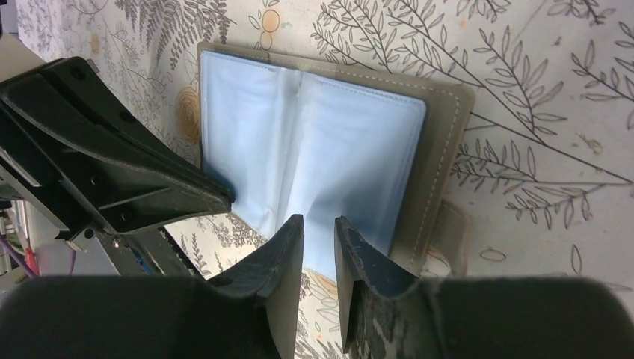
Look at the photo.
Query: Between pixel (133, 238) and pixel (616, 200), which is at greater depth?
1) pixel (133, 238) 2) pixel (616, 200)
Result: 1)
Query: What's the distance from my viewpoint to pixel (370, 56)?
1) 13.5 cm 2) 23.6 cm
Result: 1)
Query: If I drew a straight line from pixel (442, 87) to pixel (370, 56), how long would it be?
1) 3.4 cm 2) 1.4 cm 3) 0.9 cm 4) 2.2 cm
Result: 1)
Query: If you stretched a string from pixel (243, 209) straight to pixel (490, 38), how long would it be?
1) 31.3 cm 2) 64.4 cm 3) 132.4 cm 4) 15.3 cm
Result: 4)
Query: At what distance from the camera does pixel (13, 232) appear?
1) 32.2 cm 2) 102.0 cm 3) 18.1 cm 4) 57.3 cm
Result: 2)
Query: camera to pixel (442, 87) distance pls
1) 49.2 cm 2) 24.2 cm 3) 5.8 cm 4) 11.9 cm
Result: 4)
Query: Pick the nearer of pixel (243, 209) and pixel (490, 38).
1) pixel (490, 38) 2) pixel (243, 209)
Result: 1)
